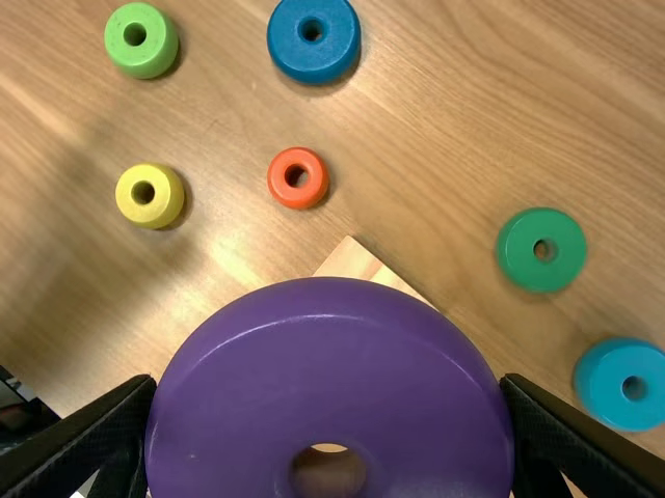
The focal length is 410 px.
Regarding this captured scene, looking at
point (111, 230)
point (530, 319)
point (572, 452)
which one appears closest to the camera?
point (572, 452)

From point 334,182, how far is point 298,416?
23.7cm

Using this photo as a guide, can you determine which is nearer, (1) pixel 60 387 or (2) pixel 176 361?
(2) pixel 176 361

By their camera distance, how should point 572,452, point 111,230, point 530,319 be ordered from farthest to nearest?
point 111,230 → point 530,319 → point 572,452

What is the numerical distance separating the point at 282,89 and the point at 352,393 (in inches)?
10.74

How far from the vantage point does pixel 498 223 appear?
28.9 centimetres

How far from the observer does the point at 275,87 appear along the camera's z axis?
0.30 metres

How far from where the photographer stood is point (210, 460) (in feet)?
0.26

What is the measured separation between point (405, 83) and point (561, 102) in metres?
0.11

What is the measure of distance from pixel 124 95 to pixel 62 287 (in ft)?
0.52

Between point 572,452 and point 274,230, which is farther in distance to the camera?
point 274,230

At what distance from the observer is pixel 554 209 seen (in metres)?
0.29

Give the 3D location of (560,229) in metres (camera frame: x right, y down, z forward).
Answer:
(0.157, -0.014, 0.267)

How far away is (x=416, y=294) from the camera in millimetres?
271

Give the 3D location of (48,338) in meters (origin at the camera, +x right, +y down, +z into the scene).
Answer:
(-0.219, 0.070, 0.315)

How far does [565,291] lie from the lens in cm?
28.6

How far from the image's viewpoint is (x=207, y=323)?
0.08 meters

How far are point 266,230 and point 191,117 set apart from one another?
0.10m

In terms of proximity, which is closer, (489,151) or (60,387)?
(489,151)

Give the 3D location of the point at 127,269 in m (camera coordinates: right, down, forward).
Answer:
(-0.153, 0.014, 0.310)

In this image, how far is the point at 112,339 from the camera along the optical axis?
0.31 metres

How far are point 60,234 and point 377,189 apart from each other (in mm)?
249

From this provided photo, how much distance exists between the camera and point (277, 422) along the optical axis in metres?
0.08
